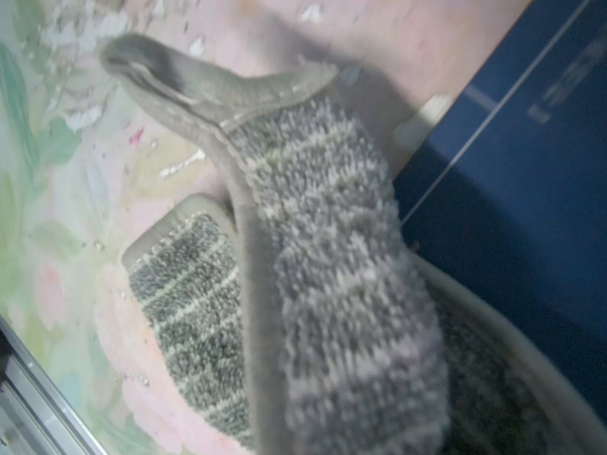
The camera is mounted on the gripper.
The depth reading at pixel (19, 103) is 6.2 inches.
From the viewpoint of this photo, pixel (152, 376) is 5.7 inches away.
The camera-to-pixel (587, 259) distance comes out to 2.7 inches.
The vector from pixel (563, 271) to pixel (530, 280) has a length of 0.3 inches.
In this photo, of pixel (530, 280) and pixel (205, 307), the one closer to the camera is pixel (530, 280).
